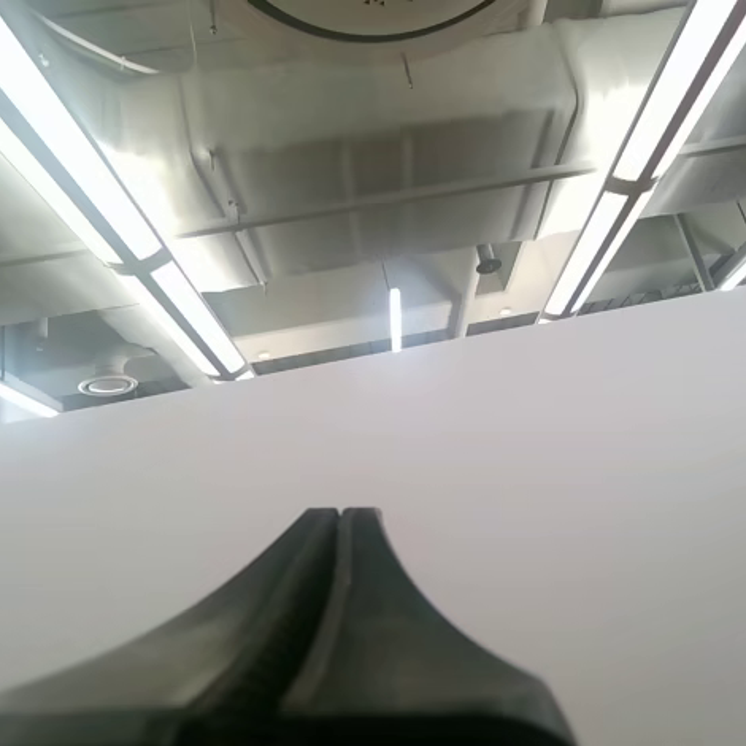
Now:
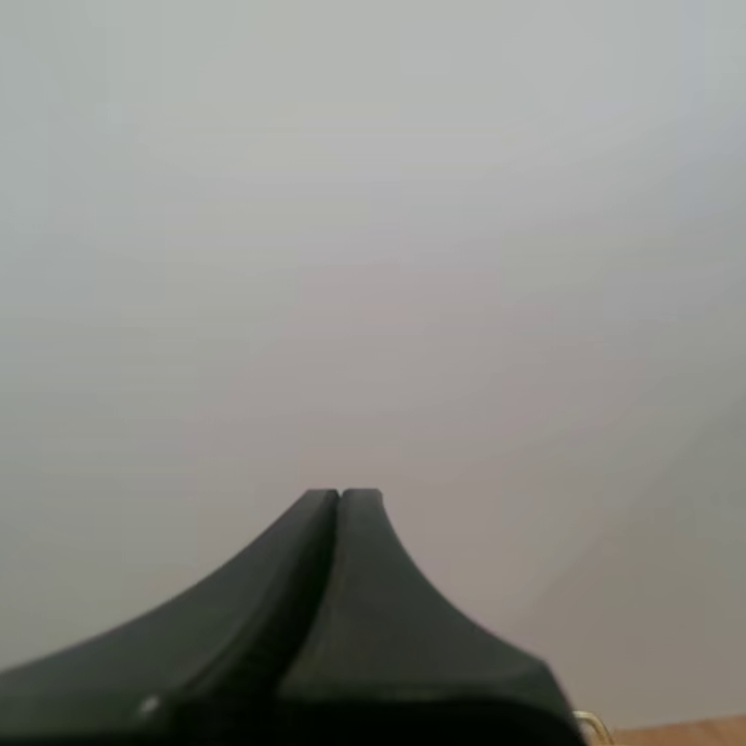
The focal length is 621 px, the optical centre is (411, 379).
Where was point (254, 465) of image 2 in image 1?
out of view
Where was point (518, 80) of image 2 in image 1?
[511, 551]
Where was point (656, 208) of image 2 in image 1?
[636, 652]
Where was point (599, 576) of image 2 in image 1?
out of view
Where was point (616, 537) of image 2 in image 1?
out of view
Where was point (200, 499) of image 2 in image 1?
out of view
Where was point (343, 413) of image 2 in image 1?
out of view
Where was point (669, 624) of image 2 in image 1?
out of view
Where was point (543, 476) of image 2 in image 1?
out of view
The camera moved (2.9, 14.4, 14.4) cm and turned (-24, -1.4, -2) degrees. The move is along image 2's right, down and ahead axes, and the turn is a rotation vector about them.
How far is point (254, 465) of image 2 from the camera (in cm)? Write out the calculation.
Same point in image 1: out of view, so can't triangulate
Estimated depth ≈ 51.9 cm
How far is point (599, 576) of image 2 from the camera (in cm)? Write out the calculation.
Same point in image 1: out of view, so can't triangulate
Estimated depth ≈ 52.4 cm
